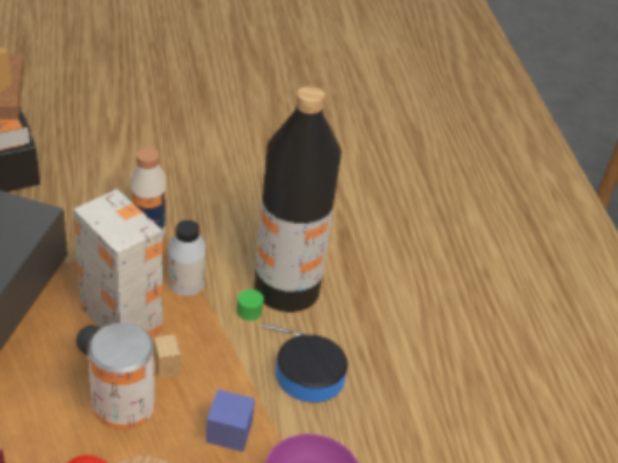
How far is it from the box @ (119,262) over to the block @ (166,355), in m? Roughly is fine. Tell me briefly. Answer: About 0.13 metres apart.
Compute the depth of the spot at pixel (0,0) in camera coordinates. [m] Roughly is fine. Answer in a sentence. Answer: It's roughly 1.83 metres from the lens.
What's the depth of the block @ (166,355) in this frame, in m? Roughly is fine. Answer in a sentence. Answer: The camera is 1.18 metres from the block @ (166,355).
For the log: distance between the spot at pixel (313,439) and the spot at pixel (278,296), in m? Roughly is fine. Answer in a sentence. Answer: It's about 0.22 metres.
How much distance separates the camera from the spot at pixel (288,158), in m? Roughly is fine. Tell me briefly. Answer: 1.16 metres.
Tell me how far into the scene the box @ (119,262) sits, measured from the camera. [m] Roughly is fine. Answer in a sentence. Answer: It's roughly 1.13 metres from the lens.
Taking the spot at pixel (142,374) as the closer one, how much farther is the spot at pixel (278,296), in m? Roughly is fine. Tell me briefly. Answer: Around 0.20 metres deeper.
